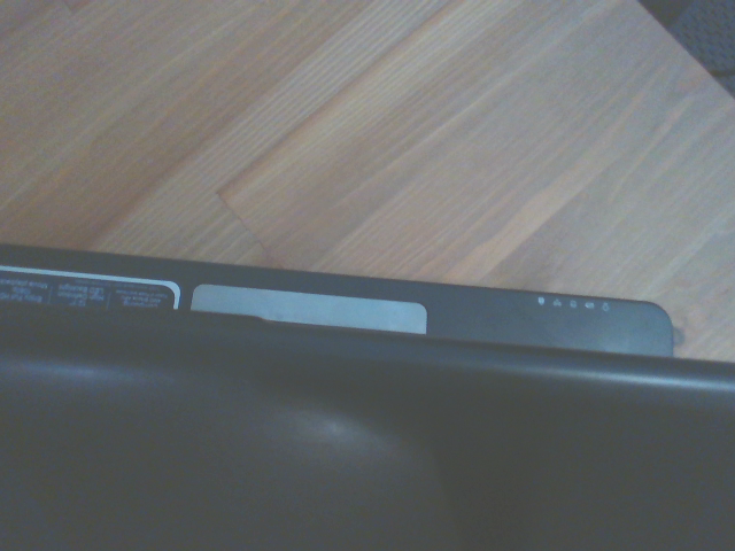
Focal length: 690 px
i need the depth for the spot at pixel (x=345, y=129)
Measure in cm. 28.3 cm
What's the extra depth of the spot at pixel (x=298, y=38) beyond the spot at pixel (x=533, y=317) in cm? 3.8 cm
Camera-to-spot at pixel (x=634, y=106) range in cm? 28.9 cm
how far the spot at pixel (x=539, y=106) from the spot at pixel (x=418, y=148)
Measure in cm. 5.3 cm
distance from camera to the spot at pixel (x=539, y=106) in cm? 28.8 cm
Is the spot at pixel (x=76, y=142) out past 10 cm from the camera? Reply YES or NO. YES
